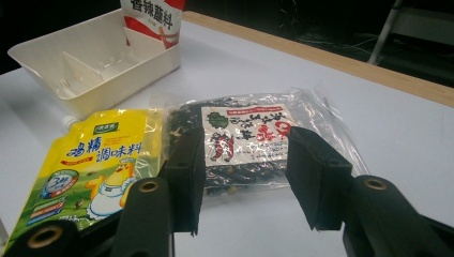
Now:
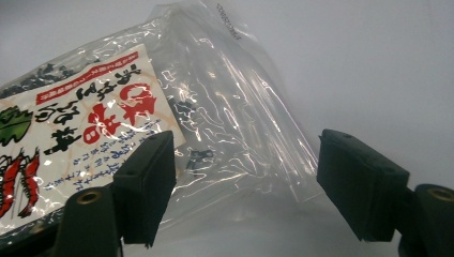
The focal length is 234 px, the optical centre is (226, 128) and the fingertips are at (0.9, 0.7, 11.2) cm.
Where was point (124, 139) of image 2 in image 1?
[277, 144]
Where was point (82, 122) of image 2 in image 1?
[255, 130]
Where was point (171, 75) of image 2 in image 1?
[301, 124]
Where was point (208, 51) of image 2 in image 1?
[320, 118]
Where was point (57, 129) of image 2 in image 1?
[242, 129]
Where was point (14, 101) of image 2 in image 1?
[215, 109]
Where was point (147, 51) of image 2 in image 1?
[287, 108]
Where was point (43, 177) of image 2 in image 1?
[236, 148]
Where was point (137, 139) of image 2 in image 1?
[284, 146]
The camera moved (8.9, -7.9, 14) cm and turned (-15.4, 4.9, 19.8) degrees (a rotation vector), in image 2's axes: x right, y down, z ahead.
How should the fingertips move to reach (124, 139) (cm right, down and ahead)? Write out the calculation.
Same point in image 1: (277, 144)
Lens distortion: small
With the camera's turn undone = (277, 144) rotated by (15.4, -4.9, -19.8) degrees = (249, 67)
Shift in x = 249 - 124 = 125 px
Pixels from centre = 249 - 226 = 23 px
Depth = (focal length * move right - pixels from centre * move ahead) / shift = (234 * 8.9 - 23 * 14) / 125 = (2082.6 - 322) / 125 = 1760.6 / 125 = 14.1 cm
Right of the camera = (x - centre x) * depth / focal length = (124 - 226) * 14.1 / 234 = -6.1 cm
Down from the camera = (y - centre y) * depth / focal length = (139 - 128) * 14.1 / 234 = 0.7 cm
From the fingertips = (right, down, depth) - fingertips = (-6.1, 0.7, 14.1) - (0.9, 0.7, 11.2) = (-7.0, 0.0, 2.9) cm
Would the fingertips close on that exact spot? no
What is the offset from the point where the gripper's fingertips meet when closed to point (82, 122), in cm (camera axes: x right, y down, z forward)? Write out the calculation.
Same point in image 1: (255, 130)
Lens distortion: small
With the camera's turn undone = (255, 130) rotated by (15.4, -4.9, -19.8) degrees = (224, 60)
Shift in x = 224 - 82 = 142 px
Pixels from centre = 224 - 226 = -2 px
Depth = (focal length * move right - pixels from centre * move ahead) / shift = (234 * 8.9 - (-2) * 14) / 142 = (2082.6 - (-28)) / 142 = 2110.6 / 142 = 14.9 cm
Right of the camera = (x - centre x) * depth / focal length = (82 - 226) * 14.9 / 234 = -9.2 cm
Down from the camera = (y - centre y) * depth / focal length = (122 - 128) * 14.9 / 234 = -0.4 cm
From the fingertips = (right, down, depth) - fingertips = (-9.2, -0.4, 14.9) - (0.9, 0.7, 11.2) = (-10.1, -1.1, 3.7) cm
Would the fingertips close on that exact spot? no
